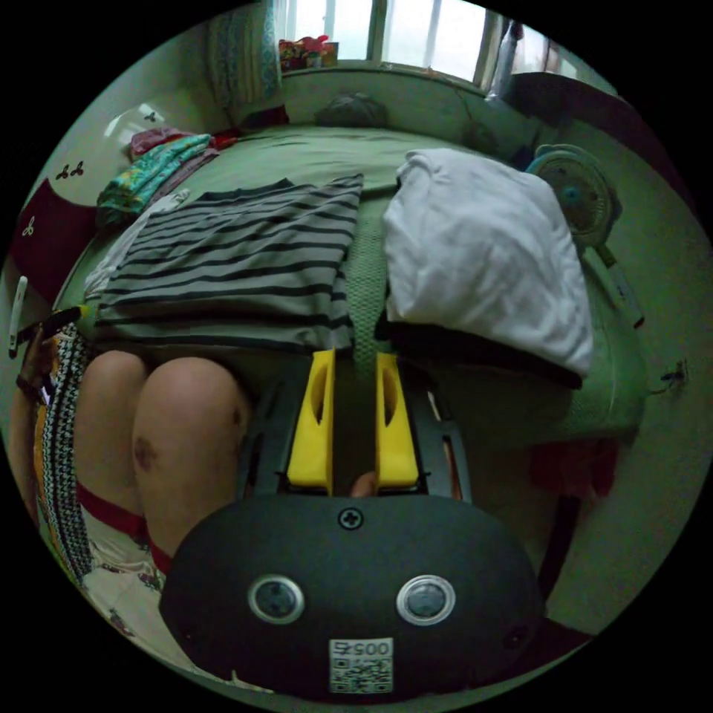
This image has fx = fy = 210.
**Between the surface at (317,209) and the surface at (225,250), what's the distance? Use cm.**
roughly 17.3 cm

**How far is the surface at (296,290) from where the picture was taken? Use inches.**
roughly 9.8 in

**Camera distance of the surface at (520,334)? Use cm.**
roughly 14.1 cm

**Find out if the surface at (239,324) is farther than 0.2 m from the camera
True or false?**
true

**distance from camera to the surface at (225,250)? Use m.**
roughly 0.277 m

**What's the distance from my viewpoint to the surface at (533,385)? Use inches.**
roughly 9.3 in

